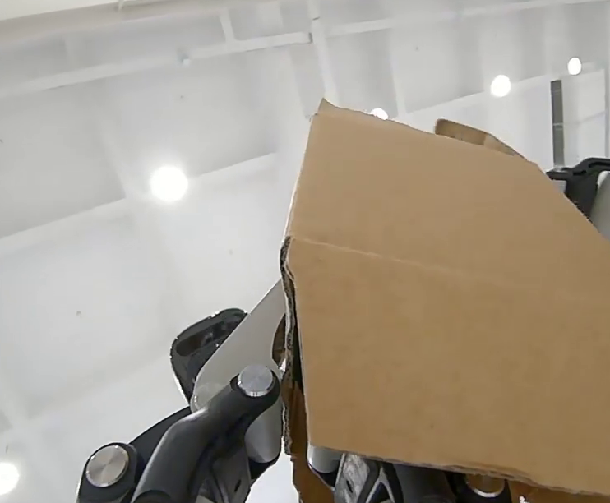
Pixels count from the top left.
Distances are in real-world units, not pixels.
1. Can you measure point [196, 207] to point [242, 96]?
~3.2 ft.
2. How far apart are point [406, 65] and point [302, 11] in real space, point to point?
~3.3 ft.
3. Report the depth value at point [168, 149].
~10.4 ft.
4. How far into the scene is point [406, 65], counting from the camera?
~11.4 ft.
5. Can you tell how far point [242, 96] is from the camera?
~10.6 ft.
